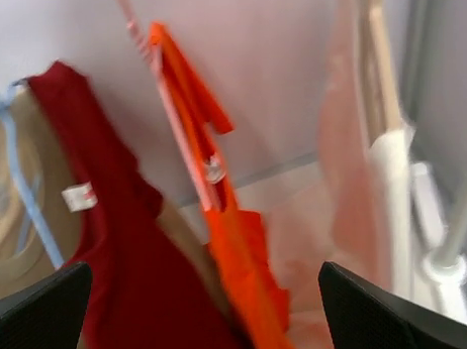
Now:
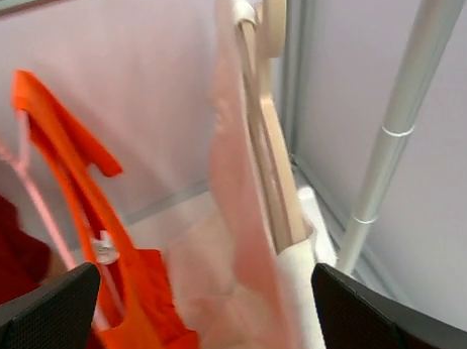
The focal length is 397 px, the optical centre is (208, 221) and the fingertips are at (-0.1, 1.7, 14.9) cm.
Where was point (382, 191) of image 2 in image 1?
out of view
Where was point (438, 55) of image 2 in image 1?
out of view
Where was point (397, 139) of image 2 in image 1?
out of view
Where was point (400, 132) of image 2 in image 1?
out of view
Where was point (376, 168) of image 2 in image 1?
out of view
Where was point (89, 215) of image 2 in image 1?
[204, 144]
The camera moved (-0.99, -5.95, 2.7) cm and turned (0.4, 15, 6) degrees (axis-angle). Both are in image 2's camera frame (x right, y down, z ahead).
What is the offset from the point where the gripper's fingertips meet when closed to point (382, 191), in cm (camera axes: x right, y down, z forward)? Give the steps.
Match in image 1: out of view, so can't triangulate
Depth ≈ 34.8 cm
Right of the camera ≈ 15.4 cm
Down from the camera ≈ -2.7 cm
From the fingertips = (right, down, depth) − fingertips = (15.4, -2.7, 34.8) − (-0.1, 1.7, 14.9) = (15.5, -4.4, 19.9) cm
Would closing now pinch that exact spot? no
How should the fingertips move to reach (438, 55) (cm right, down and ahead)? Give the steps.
Match in image 1: out of view, so can't triangulate
Depth ≈ 22.6 cm
Right of the camera ≈ 13.3 cm
Down from the camera ≈ -9.6 cm
From the fingertips = (right, down, depth) − fingertips = (13.3, -9.6, 22.6) − (-0.1, 1.7, 14.9) = (13.4, -11.3, 7.7) cm
Would closing now pinch that exact spot? no
